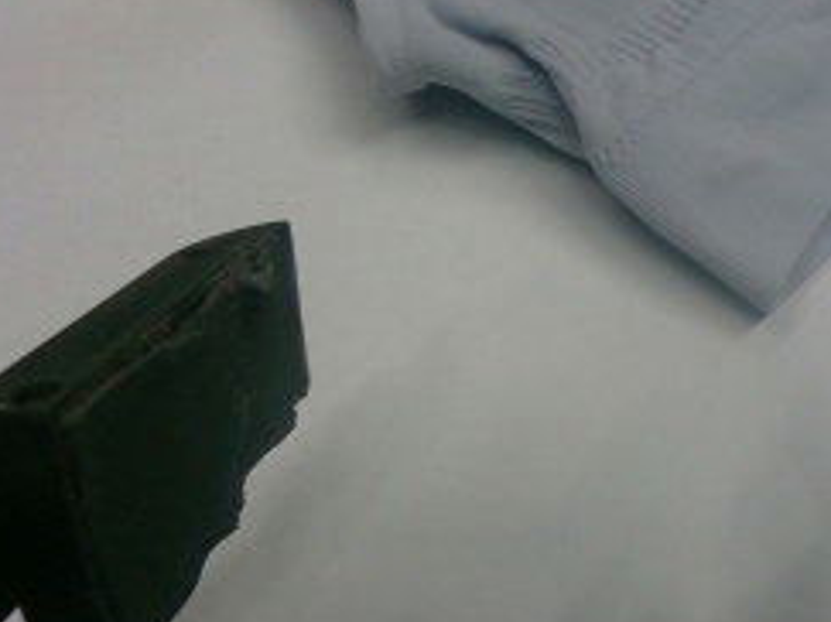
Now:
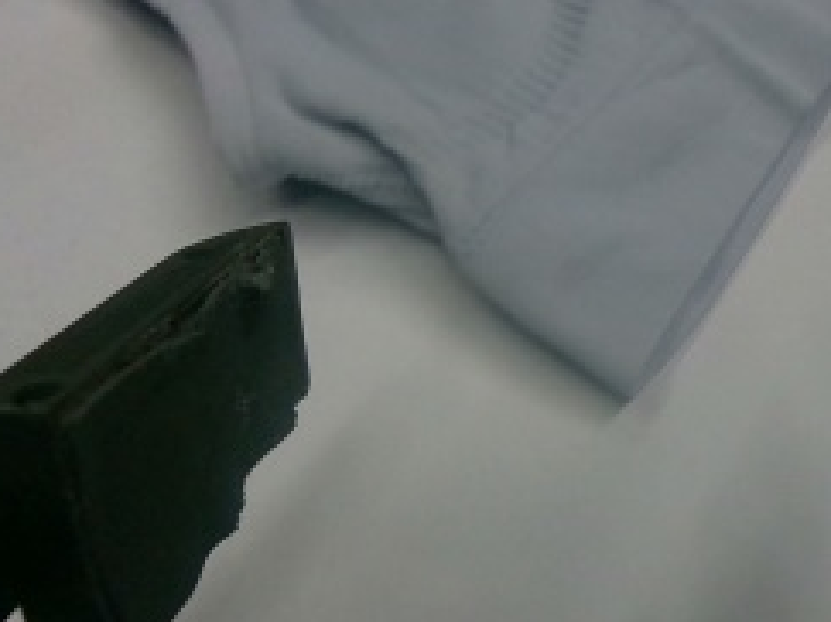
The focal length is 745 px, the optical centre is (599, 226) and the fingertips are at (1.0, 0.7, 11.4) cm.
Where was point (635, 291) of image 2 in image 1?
[771, 215]
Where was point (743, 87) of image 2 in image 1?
out of view
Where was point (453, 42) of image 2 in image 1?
out of view
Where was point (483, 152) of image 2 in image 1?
[625, 71]
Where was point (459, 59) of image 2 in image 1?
out of view
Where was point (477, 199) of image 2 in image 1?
[619, 112]
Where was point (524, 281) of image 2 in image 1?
[666, 192]
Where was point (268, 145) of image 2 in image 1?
[416, 49]
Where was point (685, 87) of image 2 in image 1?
[818, 33]
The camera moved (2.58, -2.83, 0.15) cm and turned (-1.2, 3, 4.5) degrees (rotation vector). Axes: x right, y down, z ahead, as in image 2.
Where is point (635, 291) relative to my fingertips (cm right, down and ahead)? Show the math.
Same point in image 1: (771, 215)
Lens distortion: small
Corrected for the turn = (771, 215) rotated by (1.2, -3, -4.5) degrees = (729, 188)
Disparity in y = 188 - 291 = -103 px
Pixels from centre = 188 - 226 = -38 px
Depth = (focal length * move down - pixels from centre * move ahead) / disparity = (745 * (-2.83) - (-38) * 0.15) / (-103) = (-2108.35 - (-5.7)) / (-103) = -2102.65 / (-103) = 20.4 cm
Right of the camera = (x - centre x) * depth / focal length = (635 - 599) * 20.4 / 745 = 1.0 cm
Down from the camera = (y - centre y) * depth / focal length = (291 - 226) * 20.4 / 745 = 1.8 cm
From the fingertips = (right, down, depth) - fingertips = (1.0, 1.8, 20.4) - (1.0, 0.7, 11.4) = (0.0, 1.1, 9.0) cm
Between the fingers? no
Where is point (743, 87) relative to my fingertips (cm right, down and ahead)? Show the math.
Same point in image 1: out of view, so can't triangulate
Estimated depth: about 26.0 cm
Right of the camera = (x - centre x) * depth / focal length = (743 - 599) * 26.0 / 745 = 5.0 cm
Down from the camera = (y - centre y) * depth / focal length = (87 - 226) * 26.0 / 745 = -4.9 cm
From the fingertips = (right, down, depth) - fingertips = (5.0, -4.9, 26.0) - (1.0, 0.7, 11.4) = (4.0, -5.6, 14.6) cm
Between the fingers? no
